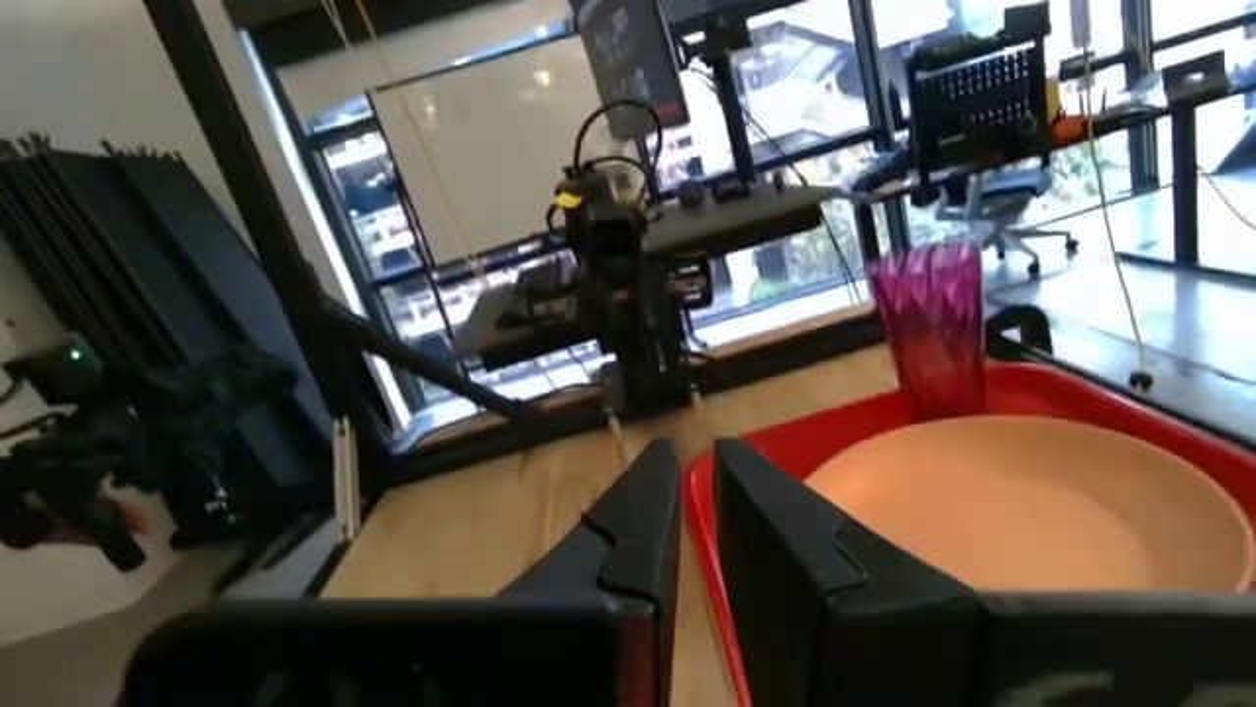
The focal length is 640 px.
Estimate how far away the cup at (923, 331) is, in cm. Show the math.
True span ≈ 7.7 cm
Endpoints: (888, 333), (982, 329)
Span in pixels = √((982 - 888)² + (333 - 329)²) = 94 px
Depth = focal length × true span / span in pixels = 640 × 7.7 / 94 = 52.4 cm
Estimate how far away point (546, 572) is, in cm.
6.2
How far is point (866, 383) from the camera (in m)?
0.713
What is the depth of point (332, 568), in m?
0.663
